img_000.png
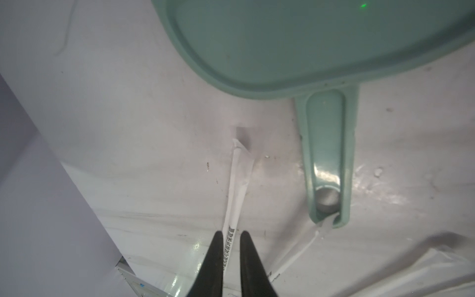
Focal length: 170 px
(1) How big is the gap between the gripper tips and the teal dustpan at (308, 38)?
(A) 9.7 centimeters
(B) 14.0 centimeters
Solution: A
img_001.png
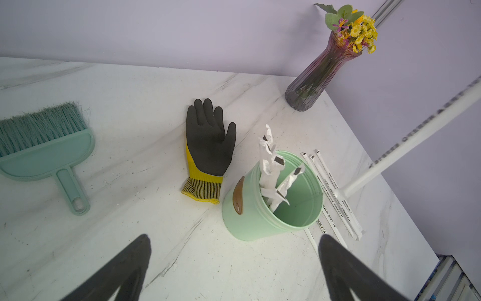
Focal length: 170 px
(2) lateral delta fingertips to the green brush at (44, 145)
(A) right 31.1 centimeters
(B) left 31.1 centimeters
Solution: B
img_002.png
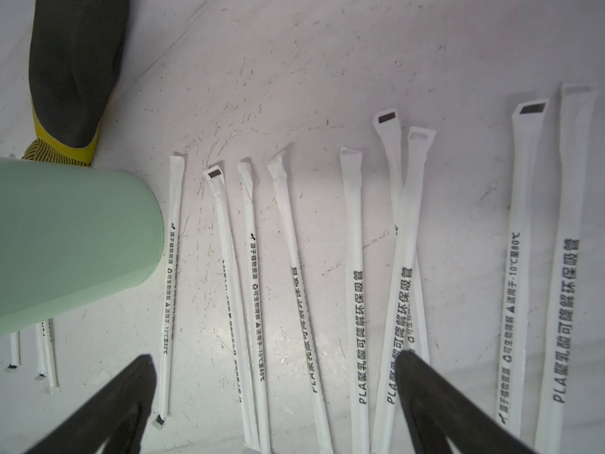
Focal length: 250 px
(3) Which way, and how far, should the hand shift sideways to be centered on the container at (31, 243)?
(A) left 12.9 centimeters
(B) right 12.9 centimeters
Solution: A
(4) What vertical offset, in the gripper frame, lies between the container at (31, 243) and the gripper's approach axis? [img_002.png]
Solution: up 1.8 centimeters
